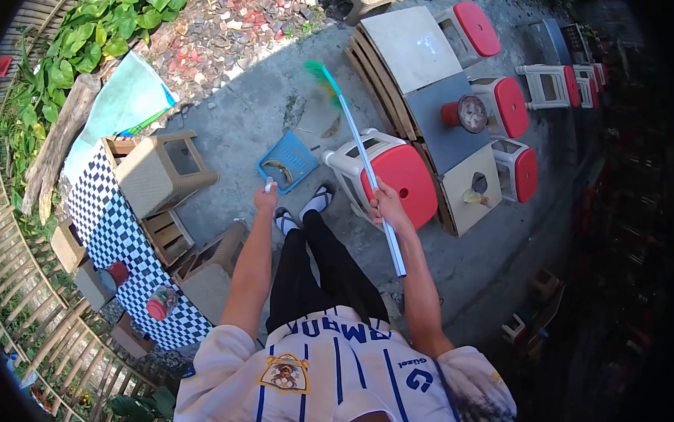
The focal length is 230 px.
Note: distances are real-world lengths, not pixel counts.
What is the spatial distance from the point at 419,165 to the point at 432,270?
1219 mm

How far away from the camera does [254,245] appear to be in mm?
478

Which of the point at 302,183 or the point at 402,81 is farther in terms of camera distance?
the point at 302,183

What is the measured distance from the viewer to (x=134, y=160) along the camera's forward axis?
715mm

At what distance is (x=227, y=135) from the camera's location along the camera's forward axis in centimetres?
117.8

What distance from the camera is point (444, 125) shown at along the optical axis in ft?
3.15

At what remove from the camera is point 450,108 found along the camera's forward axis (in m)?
0.90

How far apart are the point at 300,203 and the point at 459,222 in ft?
3.03

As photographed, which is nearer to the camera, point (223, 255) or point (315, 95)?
point (223, 255)

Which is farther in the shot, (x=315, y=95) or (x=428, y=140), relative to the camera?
(x=315, y=95)

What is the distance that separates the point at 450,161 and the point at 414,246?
745 mm

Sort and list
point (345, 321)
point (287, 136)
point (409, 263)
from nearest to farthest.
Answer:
point (345, 321)
point (409, 263)
point (287, 136)

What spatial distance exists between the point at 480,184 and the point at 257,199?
1.16 metres

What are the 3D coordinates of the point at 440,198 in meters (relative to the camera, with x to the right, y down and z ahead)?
(0.544, -0.060, 1.141)

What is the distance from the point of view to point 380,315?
1.915 feet

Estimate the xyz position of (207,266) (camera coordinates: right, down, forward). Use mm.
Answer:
(-522, 234, 829)

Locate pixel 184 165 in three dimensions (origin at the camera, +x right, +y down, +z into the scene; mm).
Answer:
(-901, -257, 1145)

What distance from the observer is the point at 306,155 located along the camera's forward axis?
125.1cm

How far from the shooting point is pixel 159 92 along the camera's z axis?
92.8cm

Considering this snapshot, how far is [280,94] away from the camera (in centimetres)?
115.5

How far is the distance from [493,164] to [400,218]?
101.8 centimetres

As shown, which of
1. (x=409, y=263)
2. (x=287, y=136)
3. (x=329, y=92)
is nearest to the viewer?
(x=409, y=263)

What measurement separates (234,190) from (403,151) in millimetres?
959
